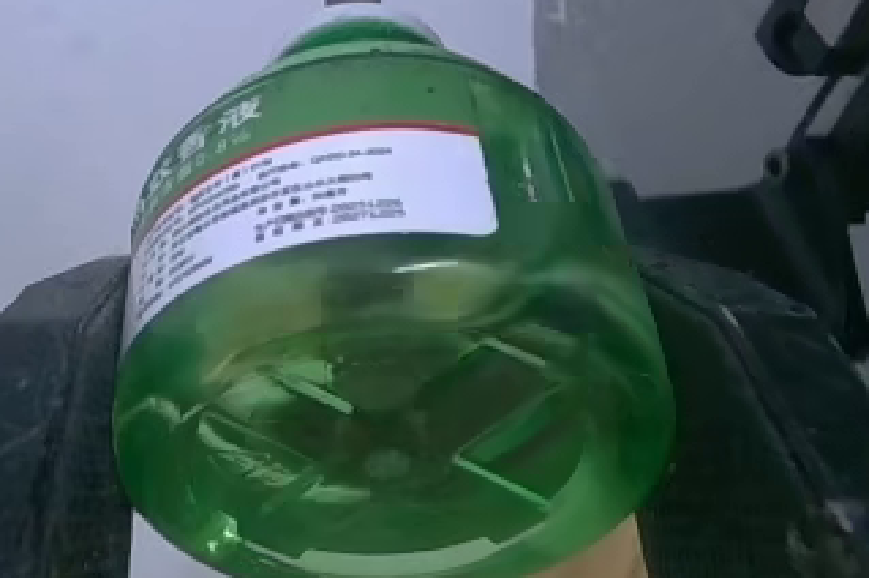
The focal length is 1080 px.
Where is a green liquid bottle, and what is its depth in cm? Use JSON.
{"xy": [388, 339], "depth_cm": 7.0}
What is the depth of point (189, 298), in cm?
7.4
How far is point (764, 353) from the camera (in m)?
0.071
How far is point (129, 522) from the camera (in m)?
0.085
